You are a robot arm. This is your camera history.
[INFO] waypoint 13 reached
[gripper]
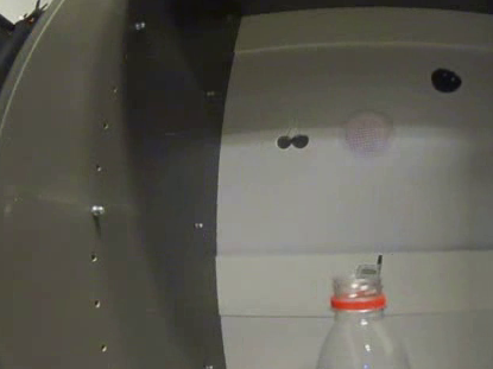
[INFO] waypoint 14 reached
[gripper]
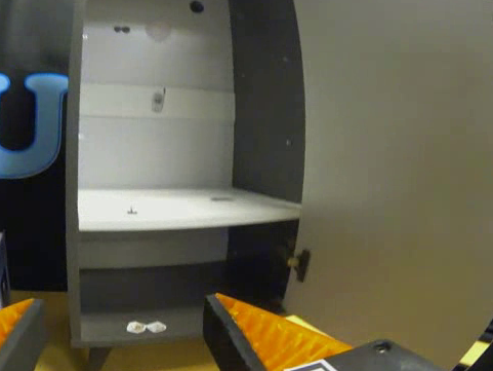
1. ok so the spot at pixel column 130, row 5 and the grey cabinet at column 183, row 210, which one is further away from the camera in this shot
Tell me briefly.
It's the spot at pixel column 130, row 5.
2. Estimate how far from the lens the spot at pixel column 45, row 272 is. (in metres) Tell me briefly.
Its depth is about 0.736m.
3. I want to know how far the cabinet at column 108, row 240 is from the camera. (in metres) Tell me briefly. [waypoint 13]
The camera is 0.256m from the cabinet at column 108, row 240.
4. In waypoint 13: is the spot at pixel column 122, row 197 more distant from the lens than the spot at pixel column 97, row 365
yep
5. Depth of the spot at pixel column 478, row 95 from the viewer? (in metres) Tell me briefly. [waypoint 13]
Close to 0.389m.
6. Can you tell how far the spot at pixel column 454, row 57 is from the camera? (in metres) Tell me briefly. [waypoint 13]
I'd estimate 0.409m.
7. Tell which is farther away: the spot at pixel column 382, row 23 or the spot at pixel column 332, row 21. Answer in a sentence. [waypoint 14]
The spot at pixel column 332, row 21 is the more distant one.
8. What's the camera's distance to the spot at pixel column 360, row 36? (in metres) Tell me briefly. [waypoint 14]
0.403m from the camera.
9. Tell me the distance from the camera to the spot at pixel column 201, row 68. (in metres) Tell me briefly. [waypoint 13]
Somewhere near 0.408m.
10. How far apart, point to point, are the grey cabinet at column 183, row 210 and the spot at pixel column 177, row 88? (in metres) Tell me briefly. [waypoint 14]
Roughly 0.349m.
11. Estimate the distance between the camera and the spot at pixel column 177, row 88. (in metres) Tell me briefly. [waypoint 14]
0.682m or so.
